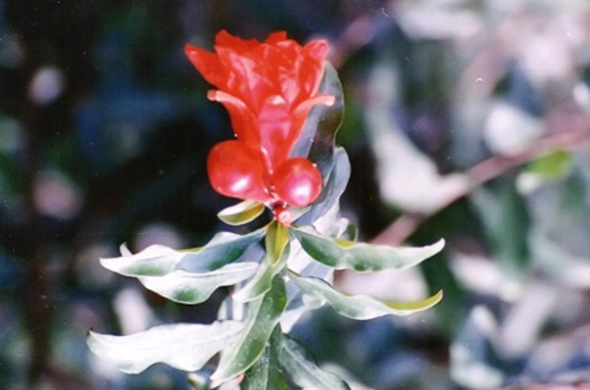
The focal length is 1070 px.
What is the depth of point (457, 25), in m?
0.330
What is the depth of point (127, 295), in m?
0.339
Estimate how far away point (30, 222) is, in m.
0.339
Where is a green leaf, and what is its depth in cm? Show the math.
Pixel: (183, 258)
Endpoints: (106, 268), (261, 237)
Size in the image = sqrt((261 - 106)**2 + (268 - 237)**2) = 158 px
True size ~ 4.6 cm
Depth = focal length * true size / size in the image = 1070 * 4.6 / 158 = 31.2 cm
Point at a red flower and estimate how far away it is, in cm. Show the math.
Pixel: (264, 116)
Endpoints: (257, 41), (273, 208)
Size in the image = sqrt((273 - 257)**2 + (208 - 41)**2) = 168 px
True size ~ 4.8 cm
Depth = focal length * true size / size in the image = 1070 * 4.8 / 168 = 30.6 cm
